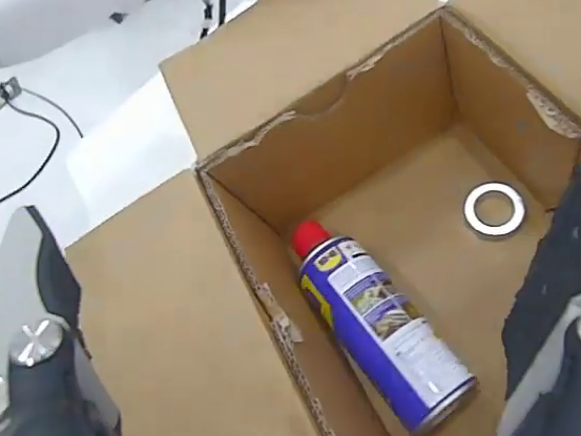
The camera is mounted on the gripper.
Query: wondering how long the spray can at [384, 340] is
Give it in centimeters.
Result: 20.2
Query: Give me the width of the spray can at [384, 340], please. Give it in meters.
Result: 0.066
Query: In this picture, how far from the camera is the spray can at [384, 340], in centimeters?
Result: 37.7
